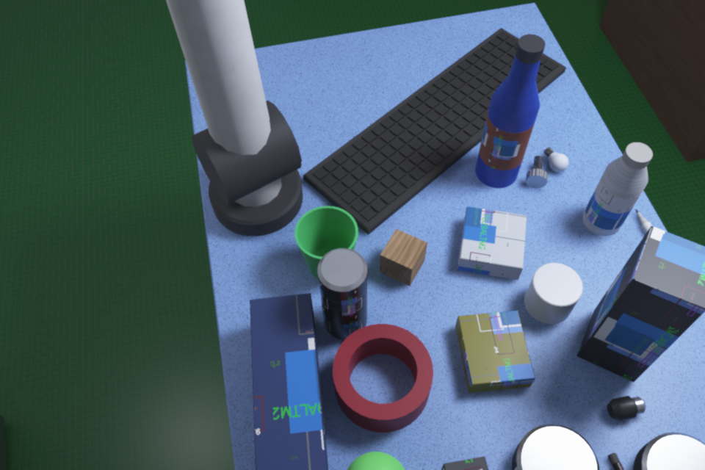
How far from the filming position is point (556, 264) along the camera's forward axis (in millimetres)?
780

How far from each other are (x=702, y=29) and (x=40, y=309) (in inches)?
74.57

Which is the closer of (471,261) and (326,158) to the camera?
(471,261)

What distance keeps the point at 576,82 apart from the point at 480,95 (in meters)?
0.163

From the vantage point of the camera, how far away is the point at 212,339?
1.631m

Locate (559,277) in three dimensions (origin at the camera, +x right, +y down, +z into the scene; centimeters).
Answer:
(24.6, 5.1, 77.0)

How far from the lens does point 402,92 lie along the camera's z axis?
1008 millimetres

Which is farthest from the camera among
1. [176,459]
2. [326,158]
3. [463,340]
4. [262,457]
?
[176,459]

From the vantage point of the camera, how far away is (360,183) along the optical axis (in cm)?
89.2

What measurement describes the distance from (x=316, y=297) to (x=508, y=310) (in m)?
0.240

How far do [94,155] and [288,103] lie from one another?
1178mm

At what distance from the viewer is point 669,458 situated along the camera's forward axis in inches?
26.48

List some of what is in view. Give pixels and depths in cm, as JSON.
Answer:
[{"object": "plug", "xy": [626, 407], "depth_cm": 71.3}, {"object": "bottle", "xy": [618, 190], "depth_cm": 78.2}]

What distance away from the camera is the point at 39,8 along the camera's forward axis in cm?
233.1

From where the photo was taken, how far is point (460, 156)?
3.041ft

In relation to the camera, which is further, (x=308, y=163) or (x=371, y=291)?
(x=308, y=163)

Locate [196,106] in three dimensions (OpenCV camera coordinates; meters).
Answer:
(-0.240, -0.197, 0.998)

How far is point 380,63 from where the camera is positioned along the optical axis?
1.042 m
